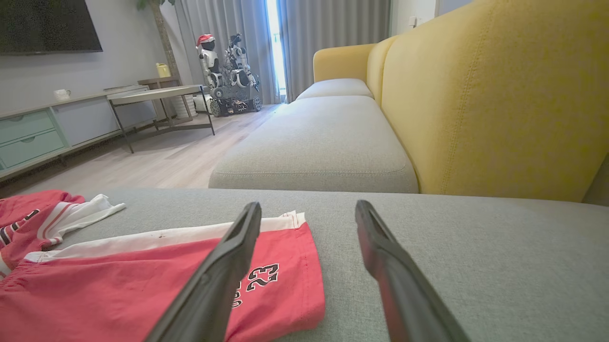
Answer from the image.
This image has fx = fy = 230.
What's the distance between the spot at pixel (x=566, y=185) and the spot at pixel (x=132, y=13)? Give it in m. Leave out the unit.
4.030
how far away is the spot at pixel (x=242, y=119) from the spot at pixel (x=348, y=298)
Give it in m. Leave out the unit.
2.953
Give the pixel coordinates of any table.
(x=157, y=94)
